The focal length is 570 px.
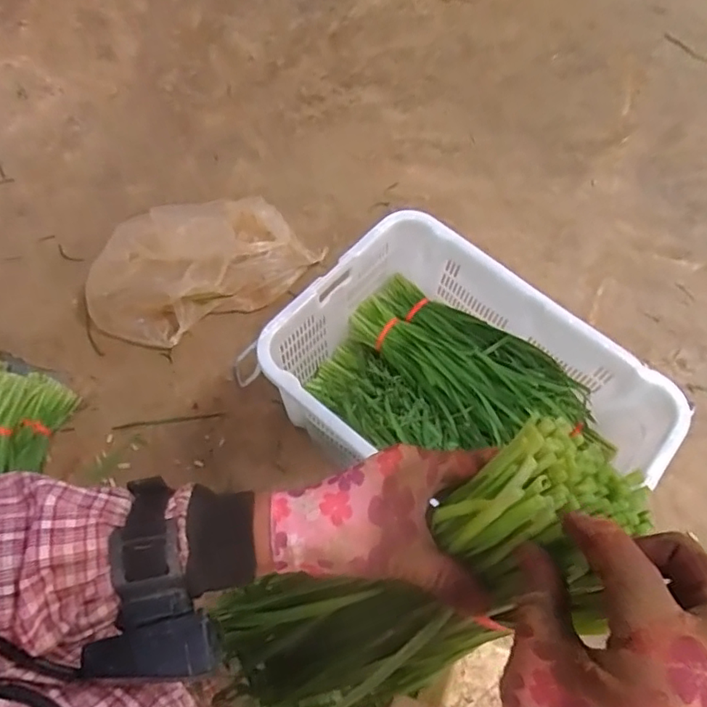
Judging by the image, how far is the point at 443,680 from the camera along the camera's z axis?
0.805m

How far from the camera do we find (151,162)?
1.667 metres

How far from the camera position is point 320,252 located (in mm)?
1512

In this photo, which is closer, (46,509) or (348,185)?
(46,509)

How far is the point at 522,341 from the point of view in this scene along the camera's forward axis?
117.9 cm

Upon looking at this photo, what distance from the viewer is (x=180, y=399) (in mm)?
1351

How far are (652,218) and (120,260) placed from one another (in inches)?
57.59

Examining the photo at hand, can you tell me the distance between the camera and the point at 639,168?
175.2 centimetres

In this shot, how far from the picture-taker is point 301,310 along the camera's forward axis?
106.9 cm

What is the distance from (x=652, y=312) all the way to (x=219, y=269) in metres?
1.139

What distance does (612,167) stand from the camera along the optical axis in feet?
5.773

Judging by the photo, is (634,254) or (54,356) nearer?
(54,356)

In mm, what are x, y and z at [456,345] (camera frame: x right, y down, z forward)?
(212, -17, 1179)

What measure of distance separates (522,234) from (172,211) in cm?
94.9

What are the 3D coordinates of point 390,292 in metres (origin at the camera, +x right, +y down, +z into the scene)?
(0.085, -0.139, 1.313)

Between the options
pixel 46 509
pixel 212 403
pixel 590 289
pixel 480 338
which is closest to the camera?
pixel 46 509

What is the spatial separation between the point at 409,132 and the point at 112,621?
1702mm

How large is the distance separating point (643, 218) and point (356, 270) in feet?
3.280

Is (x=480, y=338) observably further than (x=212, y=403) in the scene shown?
No

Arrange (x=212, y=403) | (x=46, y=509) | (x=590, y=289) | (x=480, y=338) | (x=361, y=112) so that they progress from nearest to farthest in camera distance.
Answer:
(x=46, y=509), (x=480, y=338), (x=212, y=403), (x=590, y=289), (x=361, y=112)

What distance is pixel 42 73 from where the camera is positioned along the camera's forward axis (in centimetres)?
179.0

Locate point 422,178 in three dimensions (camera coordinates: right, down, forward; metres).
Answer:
(0.206, -0.520, 1.704)

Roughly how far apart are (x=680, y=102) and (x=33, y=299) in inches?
80.97
